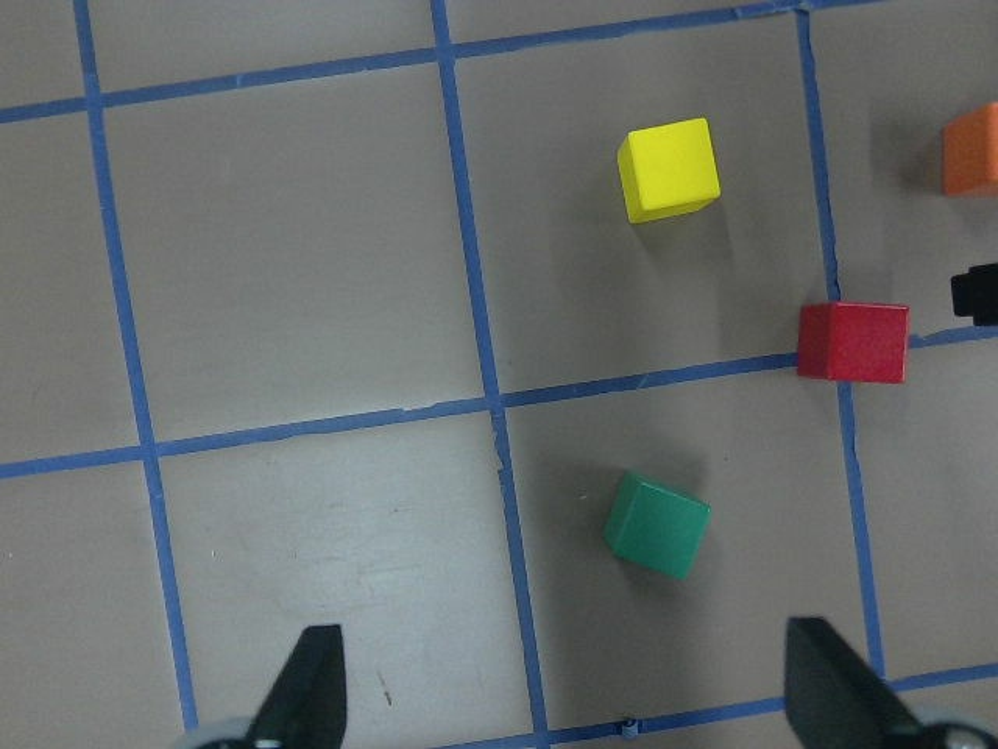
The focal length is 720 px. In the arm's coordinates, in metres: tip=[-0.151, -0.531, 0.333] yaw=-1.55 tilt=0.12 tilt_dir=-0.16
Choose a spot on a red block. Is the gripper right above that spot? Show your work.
Red block: pixel (853, 342)
Where the gripper would land: (515, 465)
Offset right in the image ≈ 0.212 m
Offset up in the image ≈ 0.077 m
Image right, in the arm's axes = (cos(yaw), sin(yaw)) = (cos(-1.55), sin(-1.55)) = (0.021, -1.000)
Image up, in the arm's axes = (-sin(yaw), cos(yaw)) = (1.000, 0.021)
Move = offset right · image right + offset up · image up = 0.212 · (0.021, -1.000) + 0.077 · (1.000, 0.021) = (0.081, -0.210) m
Goal = tip + move = (-0.151, -0.531) + (0.081, -0.210) = (-0.070, -0.741) m
Distance to move = √(0.081² + (-0.210)²) = 0.225 m
Lined up (within 0.02 m)? 0.225 ≥ 0.02, so no
